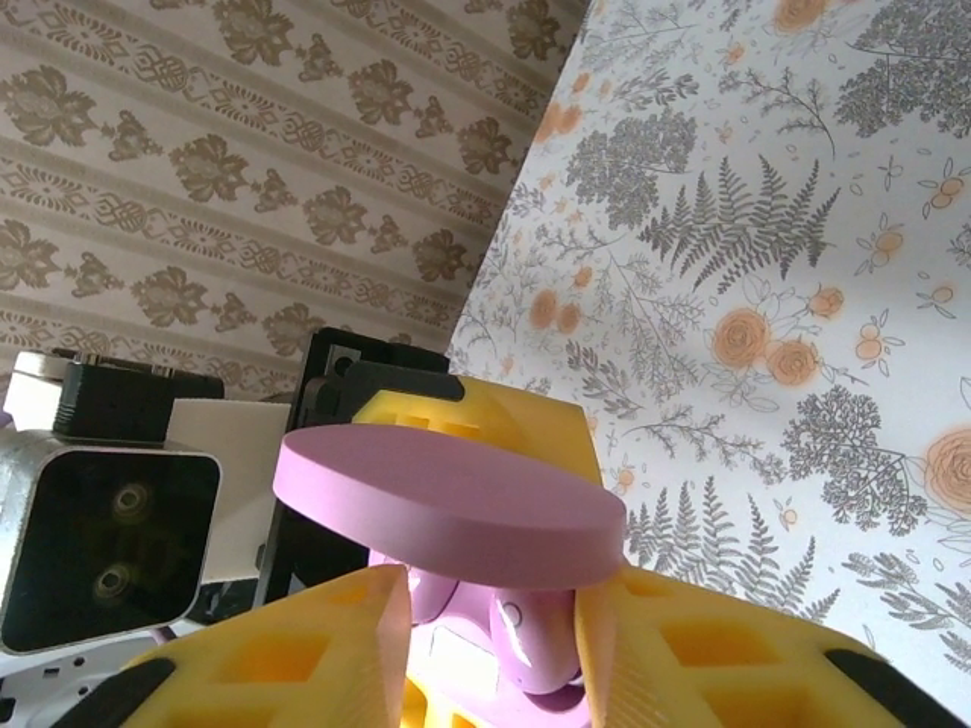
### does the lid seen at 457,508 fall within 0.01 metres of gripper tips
No

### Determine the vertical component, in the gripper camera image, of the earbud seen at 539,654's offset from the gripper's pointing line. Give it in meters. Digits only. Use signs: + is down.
0.011

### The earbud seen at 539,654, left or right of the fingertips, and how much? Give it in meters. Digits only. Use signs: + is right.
0.007

